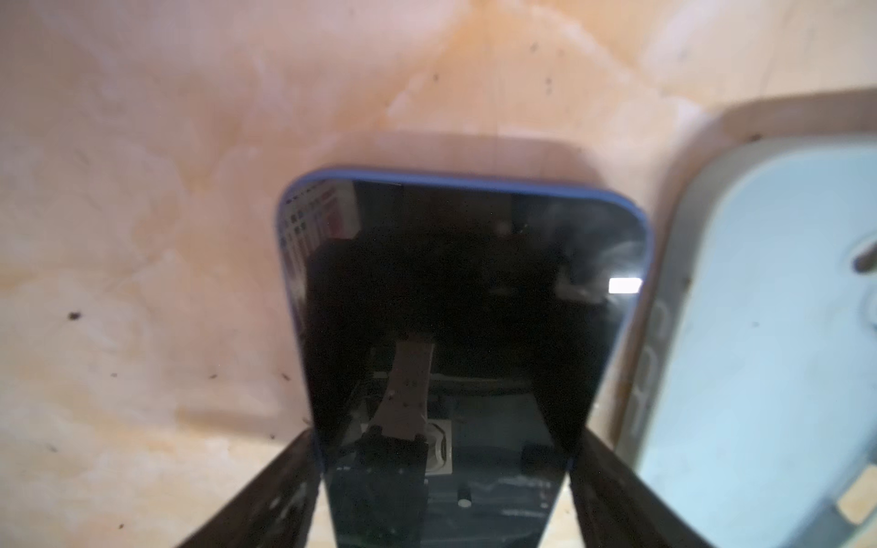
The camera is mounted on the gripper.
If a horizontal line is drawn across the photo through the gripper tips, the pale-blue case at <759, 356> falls above it.
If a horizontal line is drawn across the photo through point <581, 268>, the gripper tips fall below it.
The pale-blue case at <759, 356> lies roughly 0.09 m from the fingertips.
